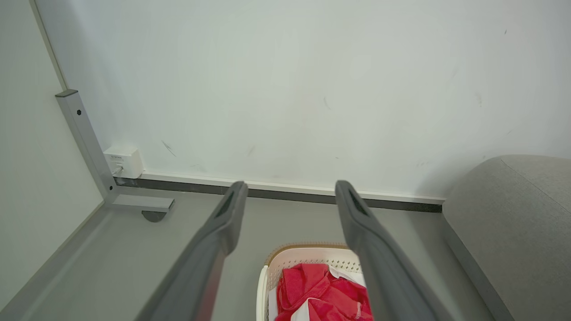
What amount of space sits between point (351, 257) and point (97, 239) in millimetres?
683

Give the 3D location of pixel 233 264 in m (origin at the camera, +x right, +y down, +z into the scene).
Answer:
(-0.140, 0.249, 0.576)

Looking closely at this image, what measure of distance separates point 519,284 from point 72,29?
1.170 m

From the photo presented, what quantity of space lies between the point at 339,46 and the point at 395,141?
328mm

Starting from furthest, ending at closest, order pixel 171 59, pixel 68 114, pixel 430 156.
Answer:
pixel 430 156, pixel 171 59, pixel 68 114

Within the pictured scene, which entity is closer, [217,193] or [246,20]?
[246,20]

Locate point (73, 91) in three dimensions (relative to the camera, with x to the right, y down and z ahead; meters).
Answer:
(-0.461, -0.173, 0.449)

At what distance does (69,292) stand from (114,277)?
0.311 feet

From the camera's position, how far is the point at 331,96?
590 mm

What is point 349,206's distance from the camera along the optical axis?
0.289ft

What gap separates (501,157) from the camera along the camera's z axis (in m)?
0.551

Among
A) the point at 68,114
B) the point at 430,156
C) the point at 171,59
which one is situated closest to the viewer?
the point at 68,114

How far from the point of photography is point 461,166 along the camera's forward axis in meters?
0.716

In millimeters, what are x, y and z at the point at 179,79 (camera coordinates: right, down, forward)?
(-283, -242, 567)

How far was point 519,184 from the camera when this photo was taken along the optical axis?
468mm

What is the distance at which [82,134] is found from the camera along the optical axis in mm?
487

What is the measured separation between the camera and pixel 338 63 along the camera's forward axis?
0.542 meters

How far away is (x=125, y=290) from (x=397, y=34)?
0.880m

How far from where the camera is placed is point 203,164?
72.1 centimetres

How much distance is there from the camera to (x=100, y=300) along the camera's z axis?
0.467 m

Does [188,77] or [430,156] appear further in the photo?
[430,156]

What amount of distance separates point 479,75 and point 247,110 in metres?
0.628

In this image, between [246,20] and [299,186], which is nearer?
[246,20]
